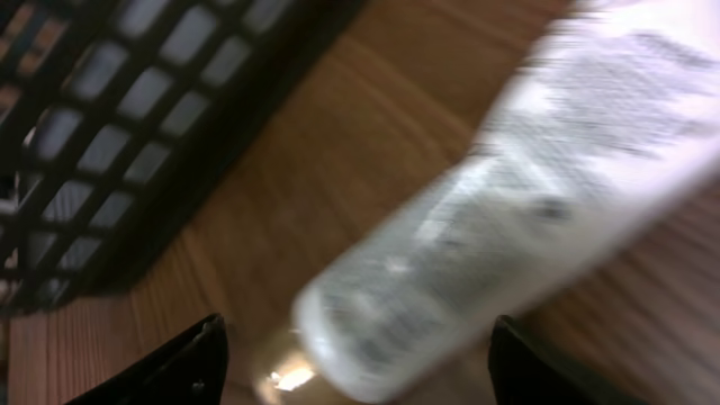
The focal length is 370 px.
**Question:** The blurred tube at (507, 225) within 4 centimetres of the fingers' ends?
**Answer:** No.

